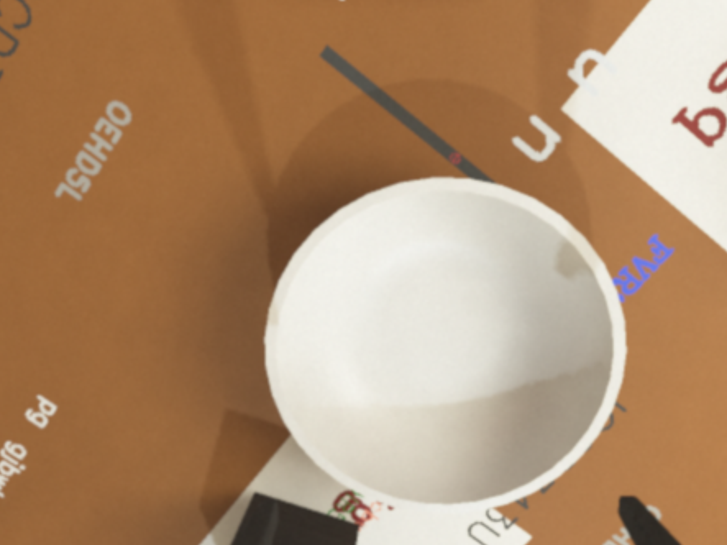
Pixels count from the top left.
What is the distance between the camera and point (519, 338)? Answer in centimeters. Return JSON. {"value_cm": 17.8}
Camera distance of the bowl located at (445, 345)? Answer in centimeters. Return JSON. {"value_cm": 18.1}
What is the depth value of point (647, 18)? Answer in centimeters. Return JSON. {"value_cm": 15.8}
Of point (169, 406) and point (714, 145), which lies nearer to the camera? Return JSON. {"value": "point (714, 145)"}
